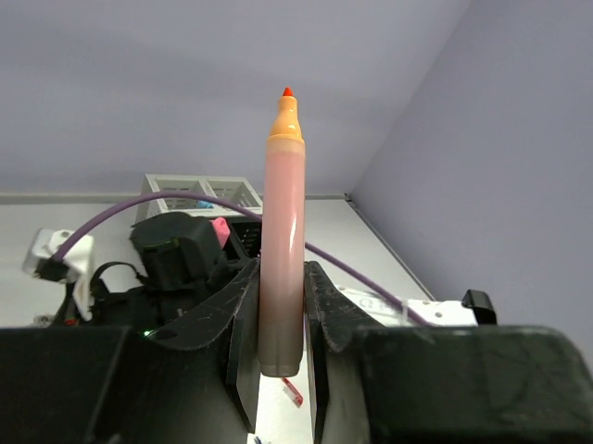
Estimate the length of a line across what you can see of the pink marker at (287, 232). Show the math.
Physical size ≈ 1.3 cm
Edges: (262, 232), (303, 233)
Size in the image = √((303 - 262)² + (233 - 232)²) = 41 px
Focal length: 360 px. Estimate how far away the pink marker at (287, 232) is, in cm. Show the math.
Depth = focal length × physical size / size in the image = 360 × 1.3 / 41 = 11.4 cm
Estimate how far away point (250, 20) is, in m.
0.61
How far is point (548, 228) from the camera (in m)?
0.73
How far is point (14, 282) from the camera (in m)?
0.49
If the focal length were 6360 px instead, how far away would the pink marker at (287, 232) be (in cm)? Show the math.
Depth = focal length × physical size / size in the image = 6360 × 1.3 / 41 = 201.7 cm
